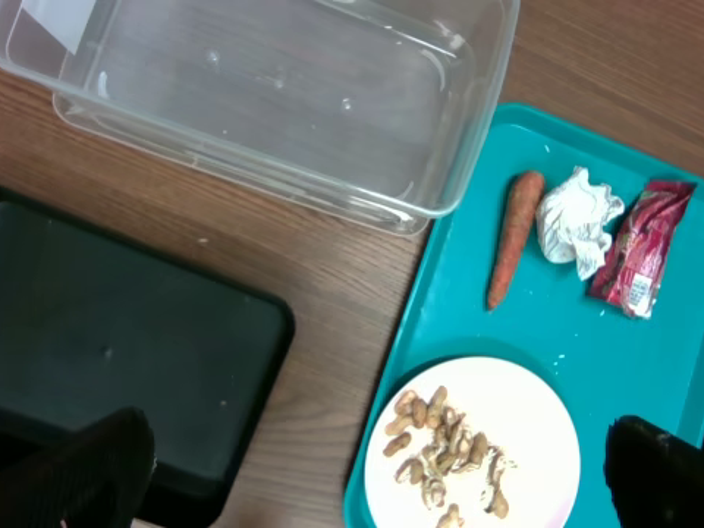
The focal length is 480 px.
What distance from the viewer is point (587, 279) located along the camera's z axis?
429mm

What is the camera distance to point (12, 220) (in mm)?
388

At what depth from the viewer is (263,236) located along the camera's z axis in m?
0.408

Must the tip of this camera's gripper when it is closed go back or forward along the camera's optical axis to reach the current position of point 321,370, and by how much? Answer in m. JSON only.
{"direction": "forward", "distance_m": 0.312}

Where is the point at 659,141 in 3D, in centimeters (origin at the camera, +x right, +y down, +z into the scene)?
(30.2, -12.0, 44.6)

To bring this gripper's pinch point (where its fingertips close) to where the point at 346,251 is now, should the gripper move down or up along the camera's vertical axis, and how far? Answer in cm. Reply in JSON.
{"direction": "up", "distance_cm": 4.5}

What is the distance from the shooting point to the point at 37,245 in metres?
0.389

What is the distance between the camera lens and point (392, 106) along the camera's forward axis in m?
0.419

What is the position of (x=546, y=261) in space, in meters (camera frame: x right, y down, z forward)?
(0.178, -0.002, 0.426)

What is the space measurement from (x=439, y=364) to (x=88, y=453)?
34.6 cm

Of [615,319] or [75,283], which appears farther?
[615,319]

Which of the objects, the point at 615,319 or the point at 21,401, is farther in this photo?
the point at 615,319

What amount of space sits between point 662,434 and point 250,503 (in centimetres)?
38.6

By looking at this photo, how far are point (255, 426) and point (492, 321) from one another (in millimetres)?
220

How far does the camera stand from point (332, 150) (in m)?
0.414

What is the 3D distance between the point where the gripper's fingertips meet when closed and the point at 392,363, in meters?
0.315

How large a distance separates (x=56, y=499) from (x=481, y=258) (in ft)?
1.269

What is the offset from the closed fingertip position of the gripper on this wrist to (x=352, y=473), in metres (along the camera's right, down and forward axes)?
(-0.004, 0.141, 0.303)

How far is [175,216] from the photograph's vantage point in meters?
0.402

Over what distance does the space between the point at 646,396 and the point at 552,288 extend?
138mm

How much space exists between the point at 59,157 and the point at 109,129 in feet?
0.150

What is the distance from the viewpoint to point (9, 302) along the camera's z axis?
386 mm

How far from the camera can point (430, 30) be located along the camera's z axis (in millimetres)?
416

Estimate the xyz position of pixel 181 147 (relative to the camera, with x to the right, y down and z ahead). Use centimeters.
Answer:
(-13.8, -9.5, 39.6)

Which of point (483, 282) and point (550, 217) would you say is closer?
point (550, 217)
